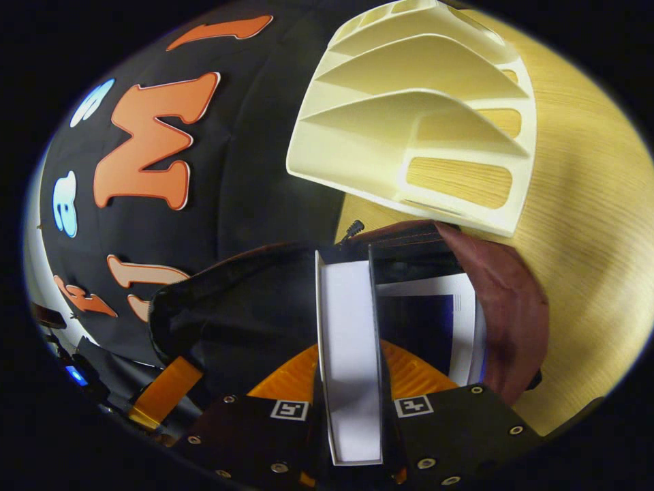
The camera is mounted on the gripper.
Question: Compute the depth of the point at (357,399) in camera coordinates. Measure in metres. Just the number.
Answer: 0.09

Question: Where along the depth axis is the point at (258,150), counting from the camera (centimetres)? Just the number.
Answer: 41

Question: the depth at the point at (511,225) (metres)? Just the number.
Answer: 0.14

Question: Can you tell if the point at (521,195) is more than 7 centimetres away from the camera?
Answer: yes

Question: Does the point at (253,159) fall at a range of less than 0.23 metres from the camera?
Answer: no

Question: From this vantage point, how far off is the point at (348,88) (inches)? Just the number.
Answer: 9

